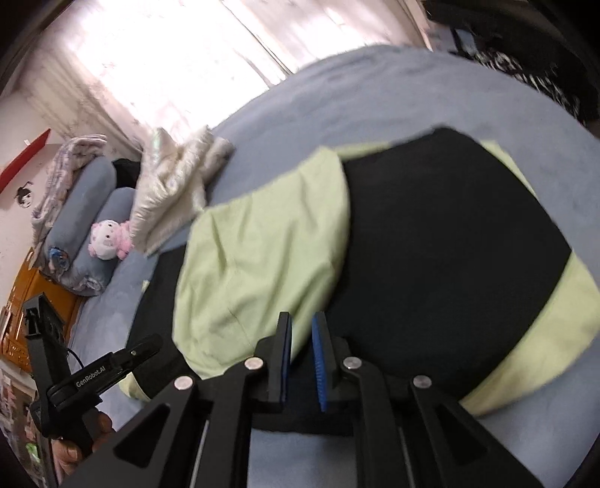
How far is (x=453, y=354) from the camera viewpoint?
107mm

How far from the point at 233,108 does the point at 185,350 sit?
1360mm

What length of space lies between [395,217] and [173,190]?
420 millimetres

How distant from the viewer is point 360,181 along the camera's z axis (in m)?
0.237

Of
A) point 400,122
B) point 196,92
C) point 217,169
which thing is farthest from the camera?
point 196,92

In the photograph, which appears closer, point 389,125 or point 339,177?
point 339,177

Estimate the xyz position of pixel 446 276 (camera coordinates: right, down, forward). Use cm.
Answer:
(10.1, 1.3, 13.7)

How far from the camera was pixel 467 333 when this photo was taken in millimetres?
109

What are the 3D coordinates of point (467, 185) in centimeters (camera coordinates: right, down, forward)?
(15.2, -6.7, 16.1)

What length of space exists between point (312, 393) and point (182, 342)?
158 mm

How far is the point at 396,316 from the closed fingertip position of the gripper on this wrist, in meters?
0.065

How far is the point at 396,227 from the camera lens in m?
0.182

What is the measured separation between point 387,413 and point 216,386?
5.9cm

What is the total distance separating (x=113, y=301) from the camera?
21.53 inches

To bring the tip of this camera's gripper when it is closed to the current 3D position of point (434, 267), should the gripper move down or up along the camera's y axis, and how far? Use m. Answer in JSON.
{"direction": "up", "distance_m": 0.030}

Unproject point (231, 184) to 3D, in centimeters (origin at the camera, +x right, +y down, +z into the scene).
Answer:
(-14.6, -15.6, 45.4)

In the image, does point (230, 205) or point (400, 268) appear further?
point (230, 205)

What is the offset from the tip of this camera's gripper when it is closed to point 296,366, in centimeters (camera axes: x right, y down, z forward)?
(-0.5, 4.5, 3.1)

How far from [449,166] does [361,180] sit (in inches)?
3.92

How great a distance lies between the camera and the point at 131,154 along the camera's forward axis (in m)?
1.153

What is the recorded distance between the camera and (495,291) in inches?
4.32

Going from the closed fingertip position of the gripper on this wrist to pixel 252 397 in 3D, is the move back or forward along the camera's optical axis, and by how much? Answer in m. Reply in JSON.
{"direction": "back", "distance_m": 0.063}

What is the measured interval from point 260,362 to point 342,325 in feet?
0.315

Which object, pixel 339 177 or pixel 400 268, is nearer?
pixel 400 268

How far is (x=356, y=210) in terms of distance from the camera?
0.217 meters

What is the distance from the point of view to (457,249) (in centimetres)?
14.3

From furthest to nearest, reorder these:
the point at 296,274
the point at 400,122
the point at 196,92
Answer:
the point at 196,92 > the point at 400,122 > the point at 296,274
